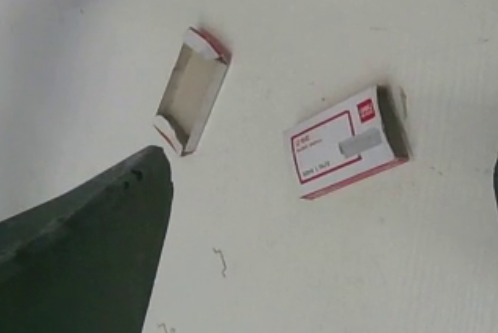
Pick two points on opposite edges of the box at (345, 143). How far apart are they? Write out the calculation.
Real size ≈ 4.0 cm
Endpoints: (330, 107), (360, 180)
Size in pixels = √((360 - 330)² + (180 - 107)²) = 79 px
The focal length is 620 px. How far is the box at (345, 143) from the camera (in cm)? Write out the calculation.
Depth = focal length · real size / size in pixels = 620 · 4.0 / 79 = 31.4 cm
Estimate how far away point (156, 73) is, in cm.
43.3
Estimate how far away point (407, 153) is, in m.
0.299
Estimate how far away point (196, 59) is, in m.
0.398
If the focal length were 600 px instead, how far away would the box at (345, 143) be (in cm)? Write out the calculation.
Depth = focal length · real size / size in pixels = 600 · 4.0 / 79 = 30.4 cm
